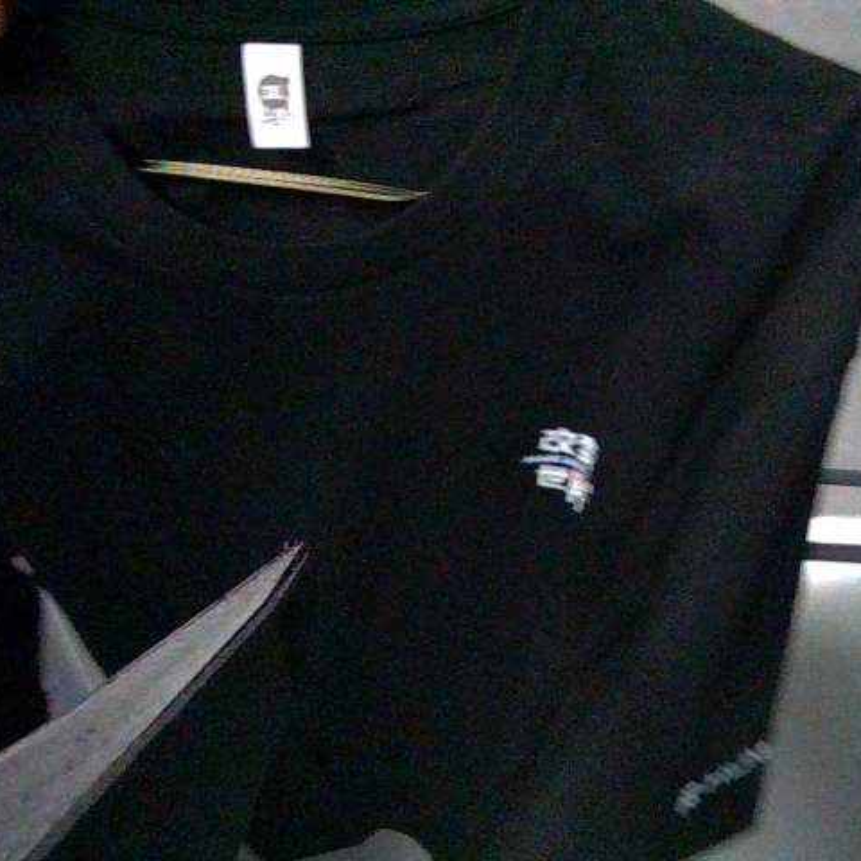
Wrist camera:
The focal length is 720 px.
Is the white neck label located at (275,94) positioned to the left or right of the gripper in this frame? left
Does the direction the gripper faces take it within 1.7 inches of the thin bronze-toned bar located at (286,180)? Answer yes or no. No
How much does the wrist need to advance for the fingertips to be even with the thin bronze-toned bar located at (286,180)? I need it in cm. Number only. 15.9
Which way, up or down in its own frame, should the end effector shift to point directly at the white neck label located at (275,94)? up
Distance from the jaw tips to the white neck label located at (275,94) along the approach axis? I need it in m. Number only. 0.161
